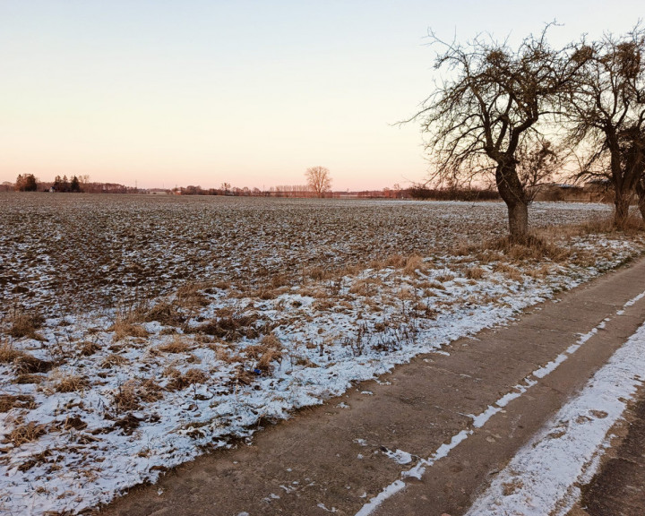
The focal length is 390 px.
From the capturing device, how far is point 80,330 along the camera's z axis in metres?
6.29

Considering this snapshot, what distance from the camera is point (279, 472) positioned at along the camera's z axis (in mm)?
3168

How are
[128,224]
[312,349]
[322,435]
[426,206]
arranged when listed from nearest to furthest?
[322,435] < [312,349] < [128,224] < [426,206]

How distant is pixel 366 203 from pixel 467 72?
62.4m

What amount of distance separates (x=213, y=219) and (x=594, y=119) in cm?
2456

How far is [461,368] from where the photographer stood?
5082mm

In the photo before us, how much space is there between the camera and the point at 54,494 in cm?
278

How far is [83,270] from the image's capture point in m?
11.9

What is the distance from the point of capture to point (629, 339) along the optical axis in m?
5.99

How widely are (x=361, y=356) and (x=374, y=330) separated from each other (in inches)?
42.1

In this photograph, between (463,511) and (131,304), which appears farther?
(131,304)

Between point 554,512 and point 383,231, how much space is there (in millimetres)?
21047

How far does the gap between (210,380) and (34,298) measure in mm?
6809

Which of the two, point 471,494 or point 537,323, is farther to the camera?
point 537,323

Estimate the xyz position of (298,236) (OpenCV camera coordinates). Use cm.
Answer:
(-124, -110, 2044)

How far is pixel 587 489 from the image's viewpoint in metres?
2.94

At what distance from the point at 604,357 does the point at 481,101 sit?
10.2 metres

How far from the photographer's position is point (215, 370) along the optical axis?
4.79 m

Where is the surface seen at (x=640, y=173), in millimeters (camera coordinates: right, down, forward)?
(16838, -4476, 20641)

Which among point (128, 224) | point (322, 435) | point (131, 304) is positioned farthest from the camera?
point (128, 224)

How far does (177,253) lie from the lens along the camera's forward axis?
14820 mm

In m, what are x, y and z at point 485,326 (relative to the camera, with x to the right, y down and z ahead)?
(2.80, 1.17, 6.69)

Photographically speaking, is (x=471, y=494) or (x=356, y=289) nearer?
(x=471, y=494)
